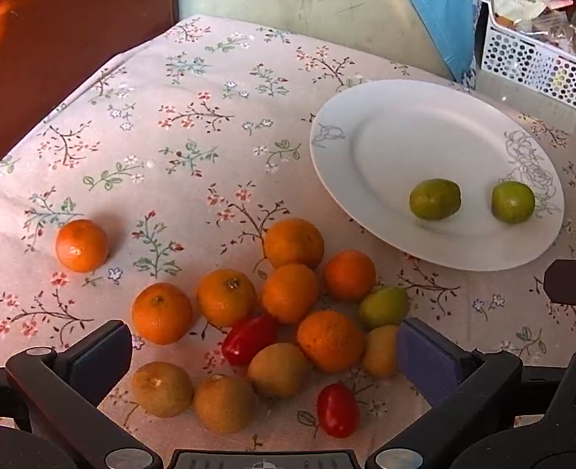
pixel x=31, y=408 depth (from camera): 75 millimeters.
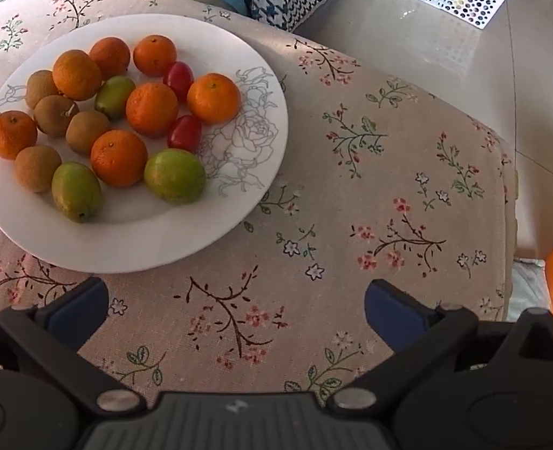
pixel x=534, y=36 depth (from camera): 1044 millimeters.
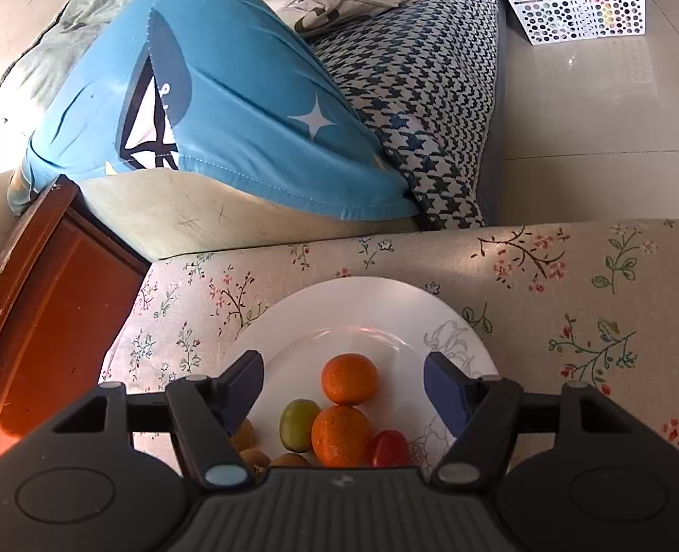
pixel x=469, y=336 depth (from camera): 184 millimeters.
